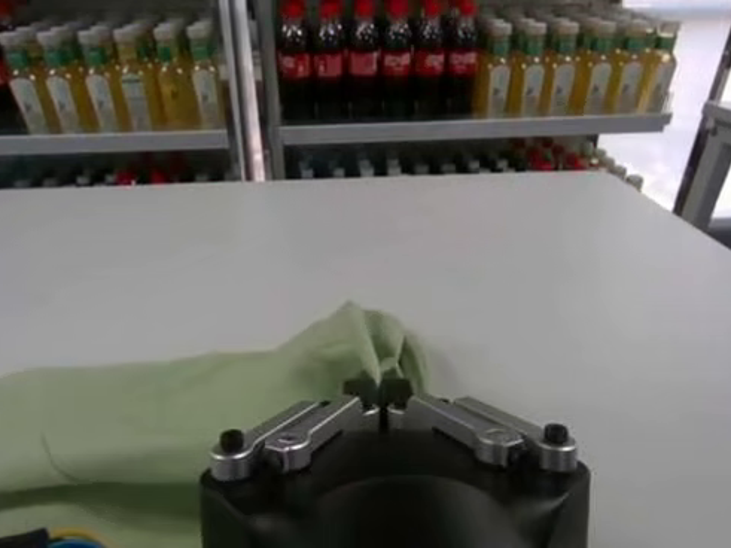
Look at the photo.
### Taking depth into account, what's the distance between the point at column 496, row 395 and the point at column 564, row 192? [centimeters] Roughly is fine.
34 centimeters

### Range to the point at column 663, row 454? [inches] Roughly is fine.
10 inches

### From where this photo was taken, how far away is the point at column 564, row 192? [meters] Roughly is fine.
0.54 meters

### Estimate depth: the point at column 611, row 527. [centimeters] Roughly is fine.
21 centimeters

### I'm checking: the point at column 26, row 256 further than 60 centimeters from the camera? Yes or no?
no

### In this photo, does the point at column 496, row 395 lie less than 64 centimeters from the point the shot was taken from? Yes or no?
yes

